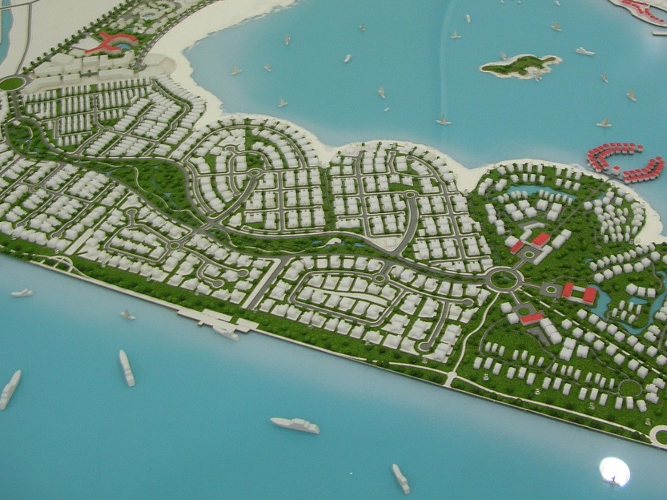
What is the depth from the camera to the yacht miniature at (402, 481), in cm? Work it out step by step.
Edge pixels: (393, 463), (409, 493)
Real size across the line of sight ≈ 3.6 cm
Size in pixels = √((409 − 393)² + (493 − 463)²) = 34 px
Focal length ≈ 970 px
Distance = focal length × real size ÷ size in pixels = 970 × 3.6 ÷ 34 = 102.7 cm
